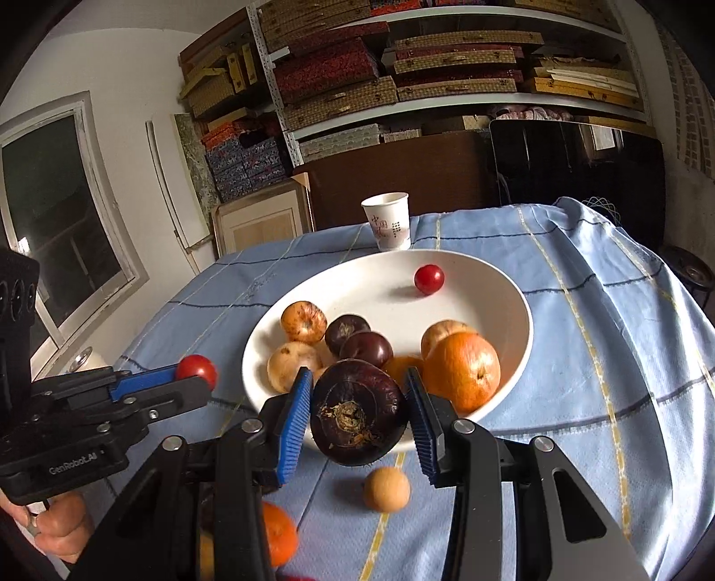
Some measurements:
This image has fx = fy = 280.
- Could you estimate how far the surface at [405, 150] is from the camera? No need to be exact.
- Roughly 105 centimeters.
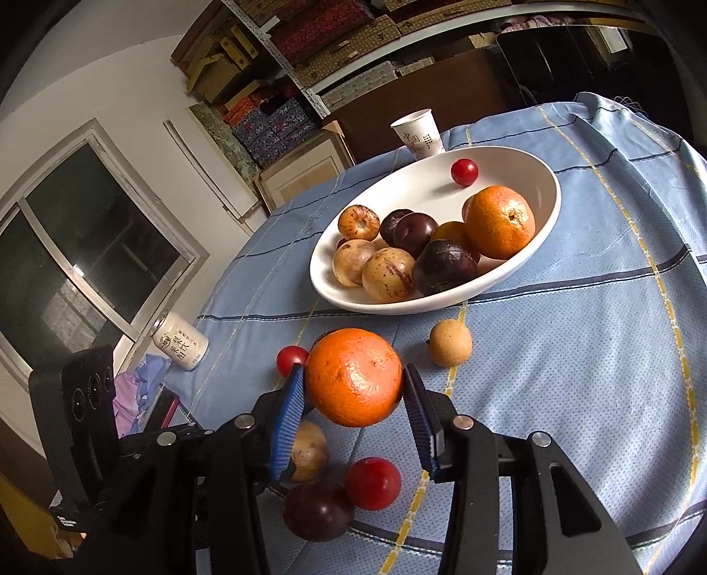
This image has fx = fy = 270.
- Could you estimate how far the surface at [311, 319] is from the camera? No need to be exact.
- Roughly 28 centimeters.
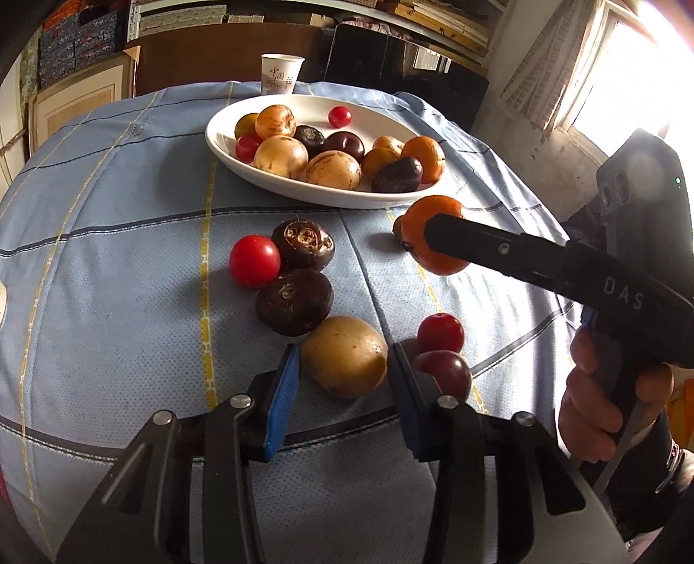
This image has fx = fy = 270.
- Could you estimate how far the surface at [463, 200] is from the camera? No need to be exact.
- Roughly 30 centimeters.
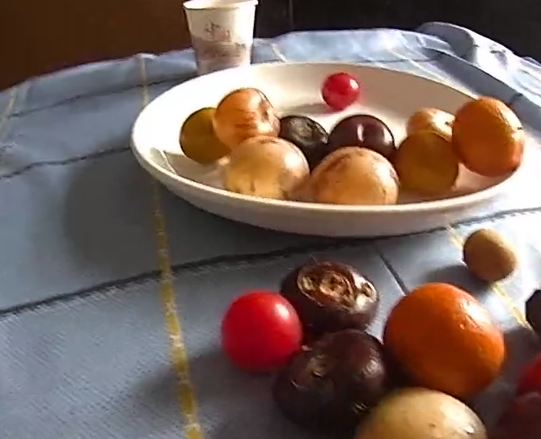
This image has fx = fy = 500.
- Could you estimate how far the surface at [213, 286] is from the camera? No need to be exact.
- Roughly 23 centimeters.
